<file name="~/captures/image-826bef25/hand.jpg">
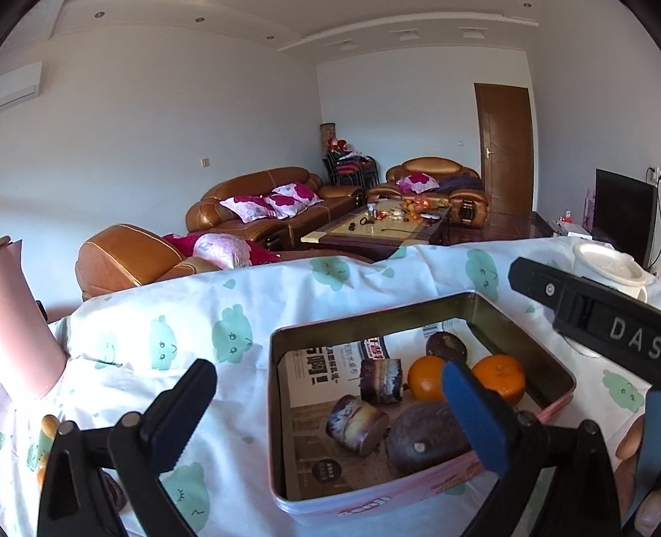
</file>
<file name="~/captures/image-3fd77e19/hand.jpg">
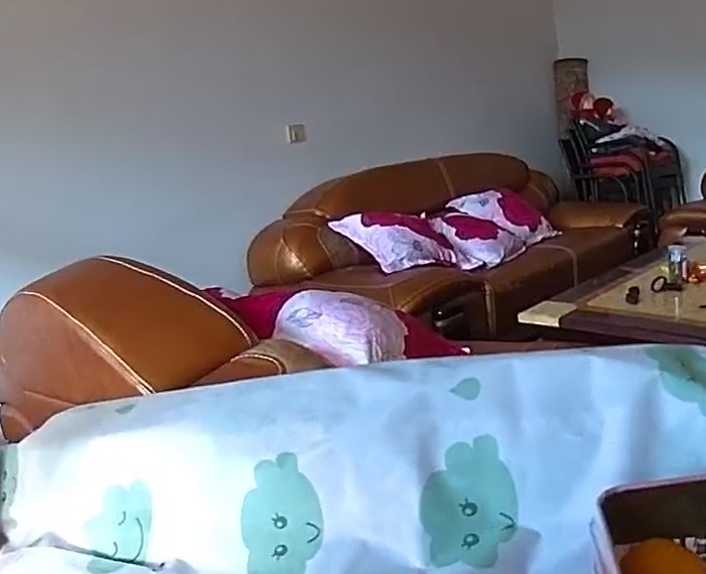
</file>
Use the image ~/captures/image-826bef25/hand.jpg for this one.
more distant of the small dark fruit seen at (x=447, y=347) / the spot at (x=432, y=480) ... The small dark fruit seen at (x=447, y=347)
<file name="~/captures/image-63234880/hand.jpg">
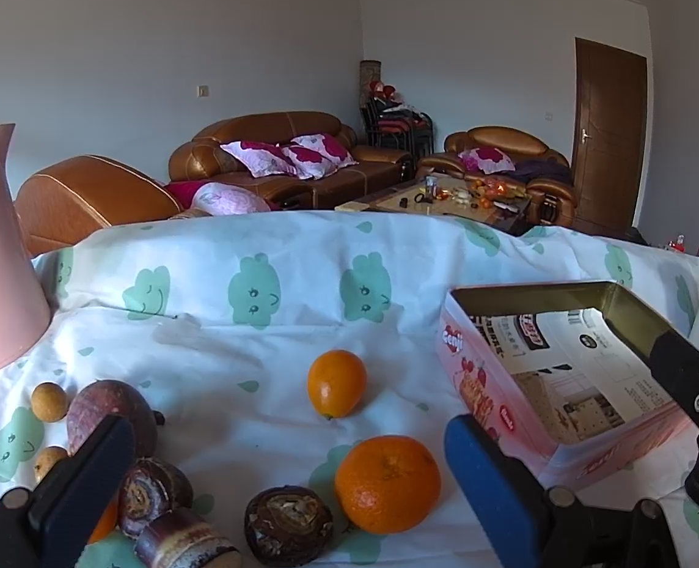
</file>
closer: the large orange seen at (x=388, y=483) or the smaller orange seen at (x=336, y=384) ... The large orange
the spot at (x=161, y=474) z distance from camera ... 0.13 metres
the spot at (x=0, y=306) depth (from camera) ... 0.21 metres
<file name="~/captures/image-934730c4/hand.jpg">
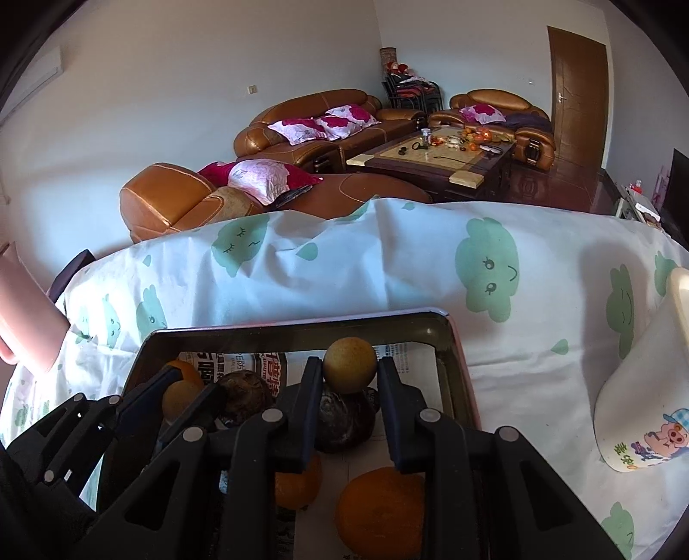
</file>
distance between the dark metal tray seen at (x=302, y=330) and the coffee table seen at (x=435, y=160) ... 1.45 metres
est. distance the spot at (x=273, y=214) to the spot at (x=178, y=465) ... 0.20 metres
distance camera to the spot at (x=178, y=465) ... 0.05 metres
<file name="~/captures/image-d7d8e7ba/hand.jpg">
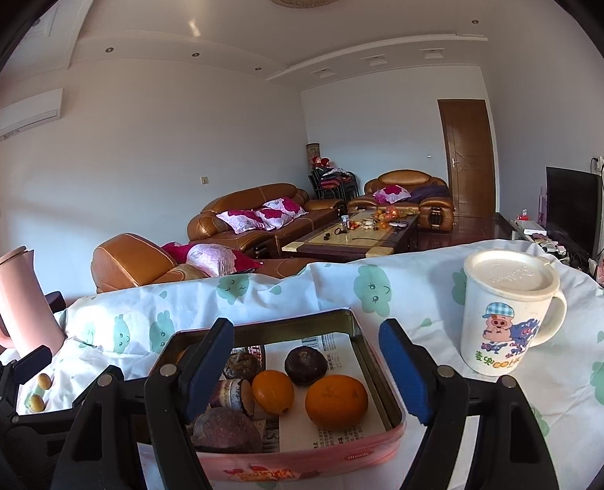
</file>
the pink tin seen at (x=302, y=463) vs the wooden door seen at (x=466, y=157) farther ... The wooden door
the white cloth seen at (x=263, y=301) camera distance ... 0.27 metres
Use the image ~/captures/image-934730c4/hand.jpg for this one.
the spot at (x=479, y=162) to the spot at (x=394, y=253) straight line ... 1.45 metres
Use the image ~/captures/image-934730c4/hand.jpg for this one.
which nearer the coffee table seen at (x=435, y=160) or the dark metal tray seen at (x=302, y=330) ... The dark metal tray
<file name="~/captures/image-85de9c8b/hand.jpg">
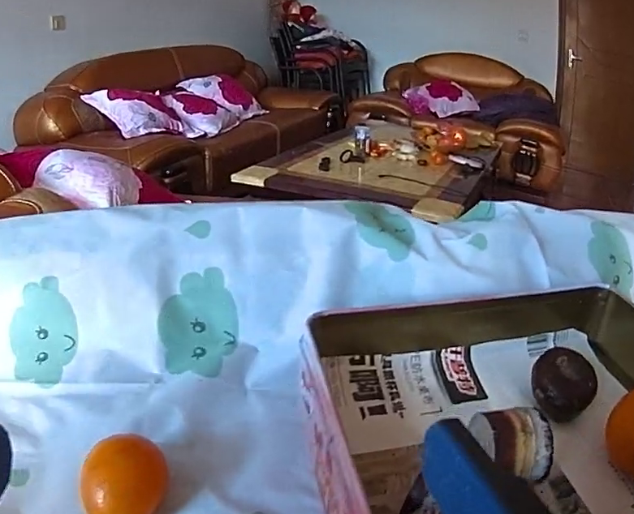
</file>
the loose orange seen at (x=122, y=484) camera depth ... 0.16 metres
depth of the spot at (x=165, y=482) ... 0.17 metres
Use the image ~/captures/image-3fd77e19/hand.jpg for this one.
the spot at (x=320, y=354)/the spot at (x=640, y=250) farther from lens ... The spot at (x=640, y=250)
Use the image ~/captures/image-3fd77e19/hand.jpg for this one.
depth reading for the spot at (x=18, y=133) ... 2.04 metres
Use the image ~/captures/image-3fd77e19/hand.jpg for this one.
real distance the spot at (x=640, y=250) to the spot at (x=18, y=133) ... 3.13 metres
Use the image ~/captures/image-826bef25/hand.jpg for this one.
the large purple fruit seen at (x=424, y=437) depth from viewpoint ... 0.11 metres
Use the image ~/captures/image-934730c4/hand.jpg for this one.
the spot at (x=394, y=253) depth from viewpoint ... 0.16 metres
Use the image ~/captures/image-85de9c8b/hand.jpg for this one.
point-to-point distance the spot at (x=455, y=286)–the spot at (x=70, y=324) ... 0.22 metres
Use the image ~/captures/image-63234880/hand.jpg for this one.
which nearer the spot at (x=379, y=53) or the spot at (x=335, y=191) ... The spot at (x=335, y=191)
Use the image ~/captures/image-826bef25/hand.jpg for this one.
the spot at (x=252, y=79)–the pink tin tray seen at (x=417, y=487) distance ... 3.88 metres
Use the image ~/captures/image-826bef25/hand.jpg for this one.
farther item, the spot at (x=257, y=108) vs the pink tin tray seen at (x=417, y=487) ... The spot at (x=257, y=108)
